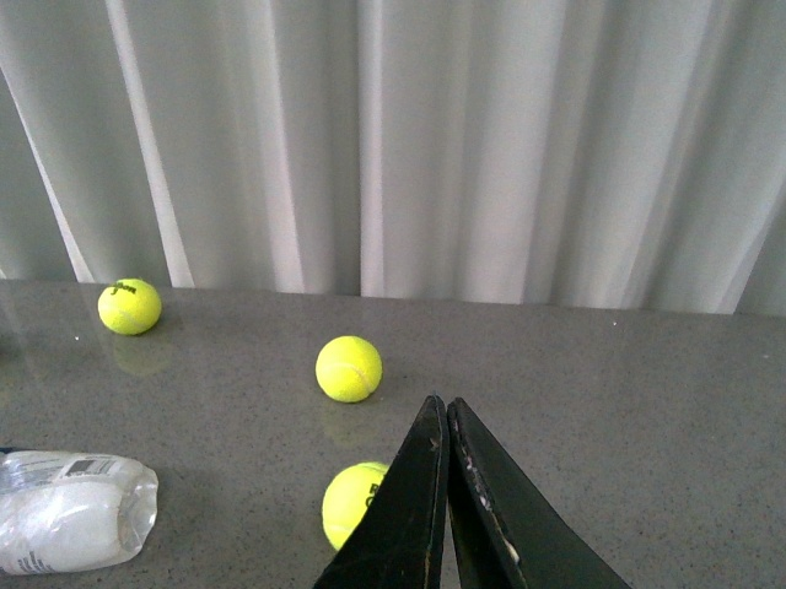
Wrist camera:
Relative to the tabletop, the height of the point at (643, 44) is 346 mm.
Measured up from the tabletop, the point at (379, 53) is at 327 mm.
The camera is 351 mm above the tabletop.
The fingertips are 282 mm off the tabletop.
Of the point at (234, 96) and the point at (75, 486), the point at (75, 486) is lower.
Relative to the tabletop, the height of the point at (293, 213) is 134 mm.
